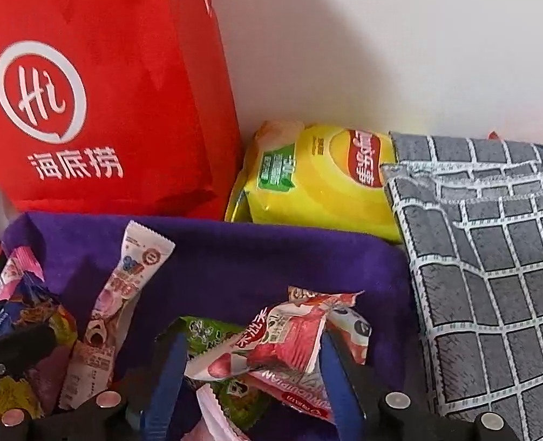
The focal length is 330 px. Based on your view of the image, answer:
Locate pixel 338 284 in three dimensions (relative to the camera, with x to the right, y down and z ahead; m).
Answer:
(0.046, 0.044, 0.223)

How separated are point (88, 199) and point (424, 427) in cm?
27.4

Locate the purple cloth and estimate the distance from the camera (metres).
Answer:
[246,262], 0.243 metres

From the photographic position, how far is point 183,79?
0.164 meters

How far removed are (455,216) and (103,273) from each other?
0.942ft

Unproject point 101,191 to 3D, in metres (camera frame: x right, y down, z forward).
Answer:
(-0.134, -0.025, 0.238)

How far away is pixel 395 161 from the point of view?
0.253 meters

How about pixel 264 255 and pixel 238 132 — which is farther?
pixel 238 132

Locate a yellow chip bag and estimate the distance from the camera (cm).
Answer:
[317, 176], 25.6 cm

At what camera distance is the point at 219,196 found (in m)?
0.247

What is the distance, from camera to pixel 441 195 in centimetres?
23.5

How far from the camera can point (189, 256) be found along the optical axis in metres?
0.250

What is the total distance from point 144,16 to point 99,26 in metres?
0.028

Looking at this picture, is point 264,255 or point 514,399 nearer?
point 514,399

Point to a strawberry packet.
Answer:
(279, 332)

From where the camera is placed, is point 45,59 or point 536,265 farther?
point 536,265

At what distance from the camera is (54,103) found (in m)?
0.176

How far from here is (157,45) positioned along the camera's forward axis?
14.7 centimetres

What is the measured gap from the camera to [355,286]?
0.704ft

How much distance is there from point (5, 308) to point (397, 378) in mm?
218
